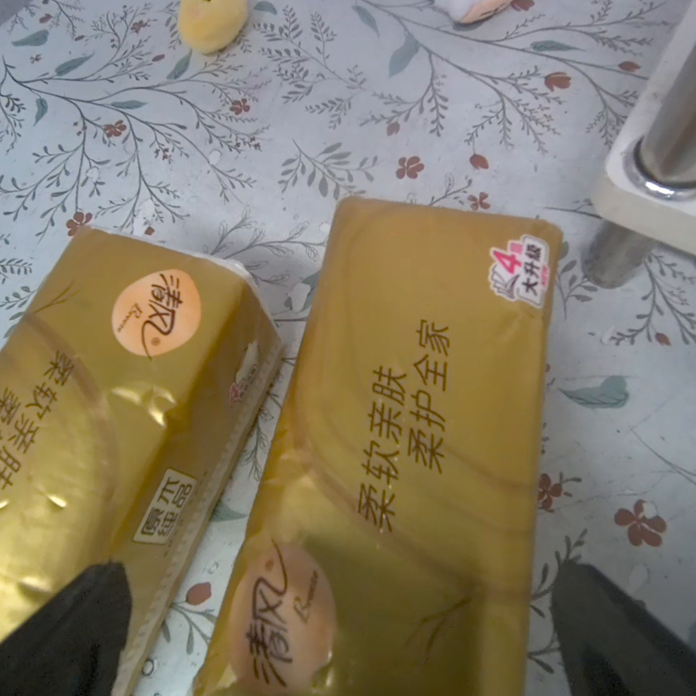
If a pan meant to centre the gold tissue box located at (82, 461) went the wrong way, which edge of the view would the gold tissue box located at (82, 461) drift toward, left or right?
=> left
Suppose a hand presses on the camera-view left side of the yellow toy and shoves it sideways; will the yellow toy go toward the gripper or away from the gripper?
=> toward the gripper
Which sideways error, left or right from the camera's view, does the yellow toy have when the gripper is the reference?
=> left
